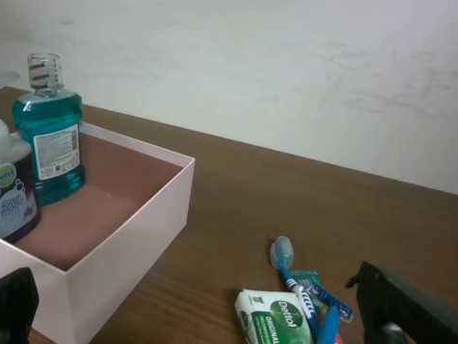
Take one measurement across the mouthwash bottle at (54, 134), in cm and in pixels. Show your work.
True size ≈ 17.0 cm
Endpoints: (30, 55), (72, 192)
Size in pixels = √((72 - 30)² + (192 - 55)²) = 143 px
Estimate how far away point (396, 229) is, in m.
0.424
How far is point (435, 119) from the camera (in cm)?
49.7
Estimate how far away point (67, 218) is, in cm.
36.8
